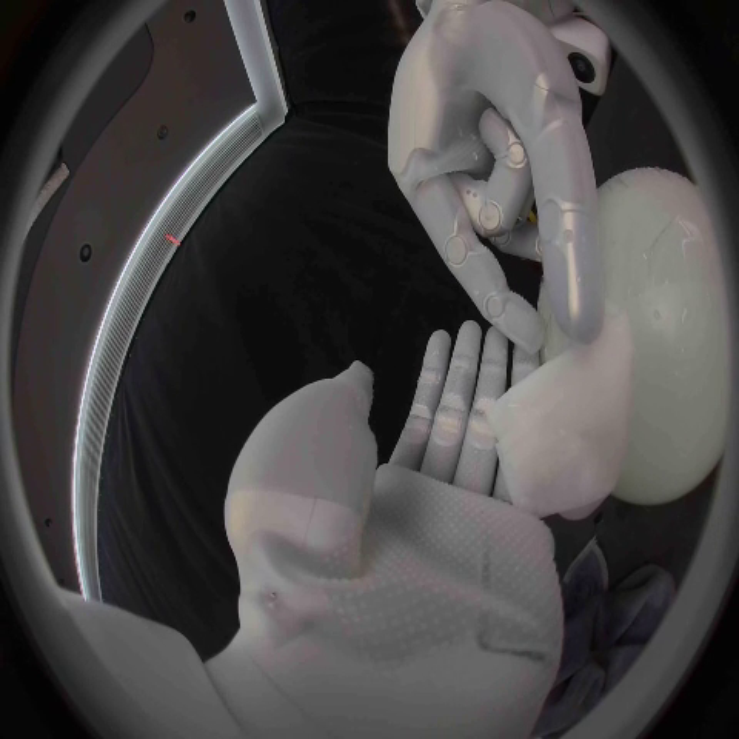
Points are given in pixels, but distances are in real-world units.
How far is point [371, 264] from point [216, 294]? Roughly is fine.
0.63 metres

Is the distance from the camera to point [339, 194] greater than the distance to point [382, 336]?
yep

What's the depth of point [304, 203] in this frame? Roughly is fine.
0.72 metres

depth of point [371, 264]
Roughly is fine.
0.64 metres

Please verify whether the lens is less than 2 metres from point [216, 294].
yep

